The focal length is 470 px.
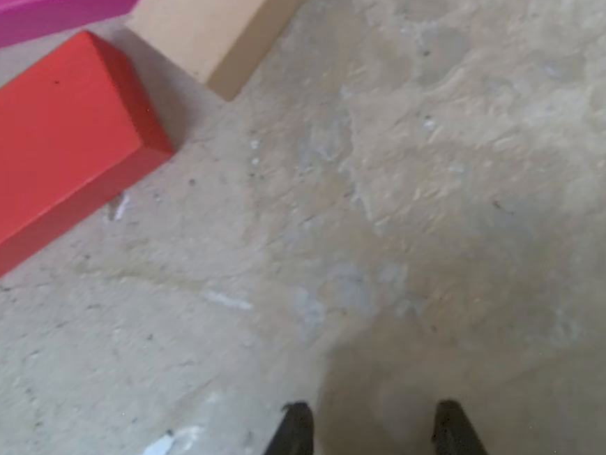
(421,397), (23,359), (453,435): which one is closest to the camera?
(453,435)

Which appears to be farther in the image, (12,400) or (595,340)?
(12,400)

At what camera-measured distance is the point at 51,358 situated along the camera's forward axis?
0.125 metres

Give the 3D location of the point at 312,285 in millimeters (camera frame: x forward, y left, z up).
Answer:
(110, -3, -12)

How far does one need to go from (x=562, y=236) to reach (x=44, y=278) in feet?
0.399

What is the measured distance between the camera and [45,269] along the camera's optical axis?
12.7 centimetres

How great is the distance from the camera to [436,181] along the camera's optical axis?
0.104 meters

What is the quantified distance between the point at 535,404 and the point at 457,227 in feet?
0.123

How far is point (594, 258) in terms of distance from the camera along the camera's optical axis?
0.095 meters

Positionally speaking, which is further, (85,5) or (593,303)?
(85,5)

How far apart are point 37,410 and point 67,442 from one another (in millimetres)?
10

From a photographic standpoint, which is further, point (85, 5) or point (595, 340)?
point (85, 5)

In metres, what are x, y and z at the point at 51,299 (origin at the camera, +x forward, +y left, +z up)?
(0.126, 0.059, -0.015)

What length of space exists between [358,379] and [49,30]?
11.2 cm

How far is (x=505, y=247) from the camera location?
0.328 feet

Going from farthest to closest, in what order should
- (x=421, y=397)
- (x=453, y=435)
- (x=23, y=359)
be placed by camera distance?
(x=23, y=359), (x=421, y=397), (x=453, y=435)

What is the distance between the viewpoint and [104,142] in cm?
10.8

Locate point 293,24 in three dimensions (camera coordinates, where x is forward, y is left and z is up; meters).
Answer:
(0.113, 0.002, 0.047)

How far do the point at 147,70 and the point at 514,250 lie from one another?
0.322 feet

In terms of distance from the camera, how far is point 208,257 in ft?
0.383

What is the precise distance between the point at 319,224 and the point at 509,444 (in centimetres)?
5.9

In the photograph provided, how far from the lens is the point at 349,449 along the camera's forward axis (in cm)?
10.8

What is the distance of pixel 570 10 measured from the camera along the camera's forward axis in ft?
0.317
